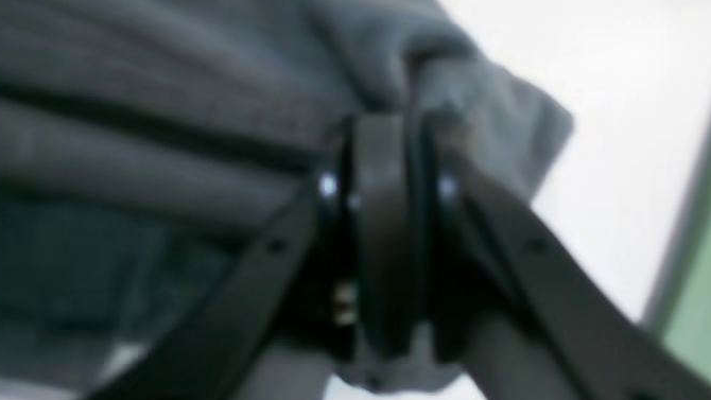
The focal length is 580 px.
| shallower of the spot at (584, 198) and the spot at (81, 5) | the spot at (81, 5) |
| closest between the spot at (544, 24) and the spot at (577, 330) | the spot at (577, 330) |
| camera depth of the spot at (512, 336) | 7.6 cm |
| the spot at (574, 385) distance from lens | 5.9 cm |
